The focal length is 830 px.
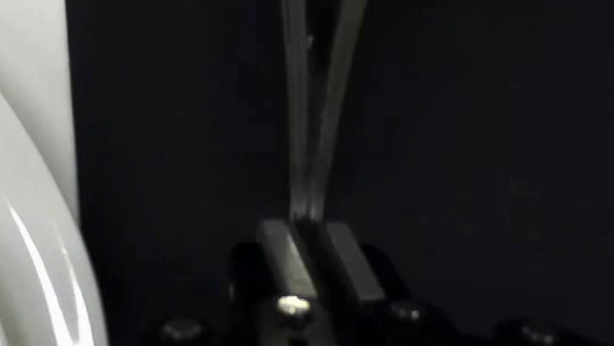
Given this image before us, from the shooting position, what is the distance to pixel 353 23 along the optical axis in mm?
180

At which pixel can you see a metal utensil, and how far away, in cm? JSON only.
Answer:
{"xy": [325, 27], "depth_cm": 18.0}

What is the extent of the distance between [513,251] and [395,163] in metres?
0.036

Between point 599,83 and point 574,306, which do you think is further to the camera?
point 574,306

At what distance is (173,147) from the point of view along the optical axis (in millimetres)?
197

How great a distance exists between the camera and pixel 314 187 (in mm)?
189

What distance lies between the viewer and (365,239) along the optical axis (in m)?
0.206

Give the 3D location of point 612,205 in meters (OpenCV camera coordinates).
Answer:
(0.068, 0.007, 0.204)

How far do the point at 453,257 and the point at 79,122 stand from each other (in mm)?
96

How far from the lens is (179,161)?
0.650 ft

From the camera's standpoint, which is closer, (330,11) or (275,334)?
(275,334)

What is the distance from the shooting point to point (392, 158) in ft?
0.651

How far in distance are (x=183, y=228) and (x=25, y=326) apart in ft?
0.149

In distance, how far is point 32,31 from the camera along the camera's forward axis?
185 mm

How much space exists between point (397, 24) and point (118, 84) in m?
0.064

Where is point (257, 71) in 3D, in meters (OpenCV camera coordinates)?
(-0.012, -0.023, 0.190)

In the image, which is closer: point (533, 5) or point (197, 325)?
point (197, 325)

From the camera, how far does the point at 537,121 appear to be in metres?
0.196
